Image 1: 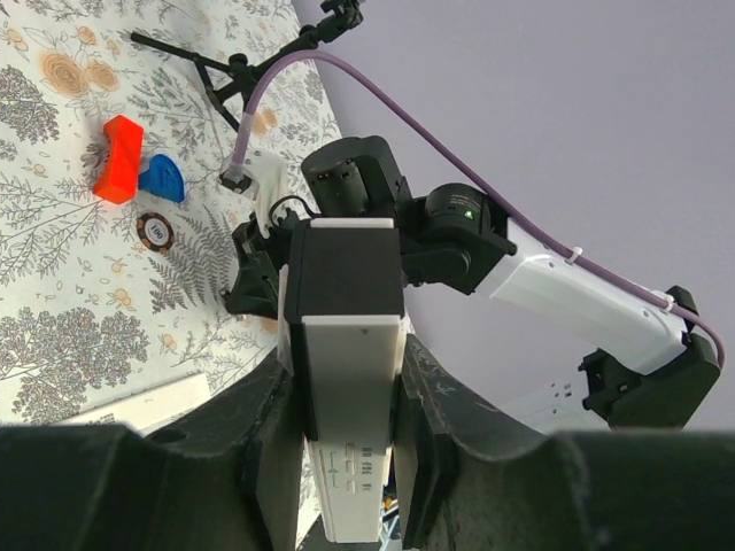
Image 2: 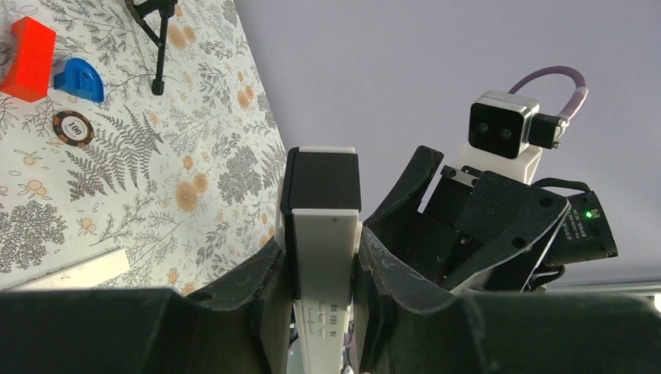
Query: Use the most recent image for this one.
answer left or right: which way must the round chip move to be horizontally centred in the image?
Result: Right.
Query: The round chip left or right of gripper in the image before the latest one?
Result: Left.
